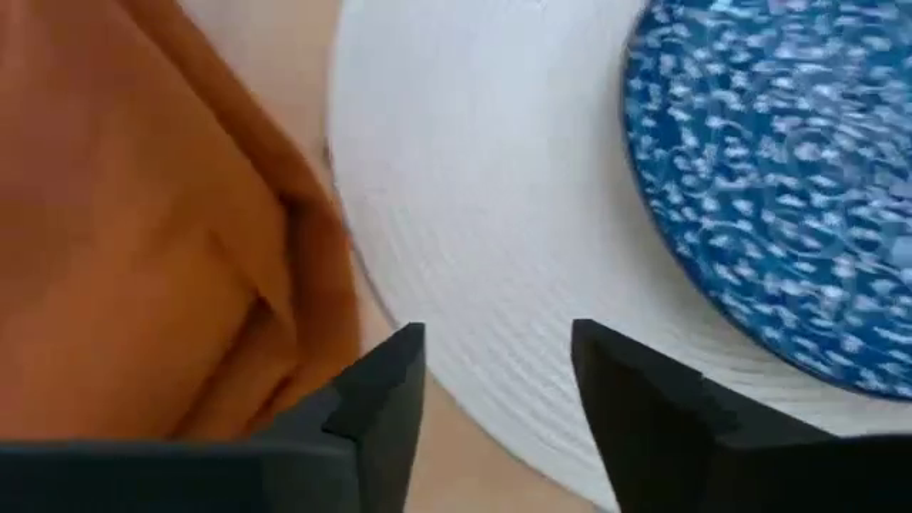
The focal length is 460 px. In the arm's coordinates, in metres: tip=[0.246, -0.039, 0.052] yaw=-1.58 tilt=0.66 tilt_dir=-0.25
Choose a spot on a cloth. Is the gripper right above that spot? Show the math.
Cloth: pixel (178, 305)
Where the gripper would land: (458, 361)
Gap right in the picture ≈ -0.097 m
Gap up in the picture ≈ 0.017 m
Picture right, in the arm's axes = (cos(yaw), sin(yaw)) = (cos(-1.58), sin(-1.58)) = (-0.009, -1.000)
Picture up, in the arm's axes = (-sin(yaw), cos(yaw)) = (1.000, -0.009)
Move = gap right × picture right + gap up × picture up = -0.097 × (-0.009, -1.000) + 0.017 × (1.000, -0.009) = (0.018, 0.097) m
Goal = tip + move = (0.246, -0.039) + (0.018, 0.097) = (0.264, 0.058) m
Distance to move = √(0.018² + 0.097²) = 0.099 m
Lined up (within 0.02 m)? 0.099 ≥ 0.02, so no
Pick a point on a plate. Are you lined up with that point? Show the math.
Plate: pixel (767, 83)
Where the gripper would land: (458, 361)
Gap right in the picture ≈ 0.145 m
Gap up in the picture ≈ 0.128 m
Picture right, in the arm's axes = (cos(yaw), sin(yaw)) = (cos(-1.58), sin(-1.58)) = (-0.009, -1.000)
Picture up, in the arm's axes = (-sin(yaw), cos(yaw)) = (1.000, -0.009)
Move = gap right × picture right + gap up × picture up = 0.145 × (-0.009, -1.000) + 0.128 × (1.000, -0.009) = (0.127, -0.146) m
Goal = tip + move = (0.246, -0.039) + (0.127, -0.146) = (0.373, -0.185) m
Distance to move = √(0.127² + (-0.146)²) = 0.194 m
Lined up (within 0.02 m)? 0.194 ≥ 0.02, so no
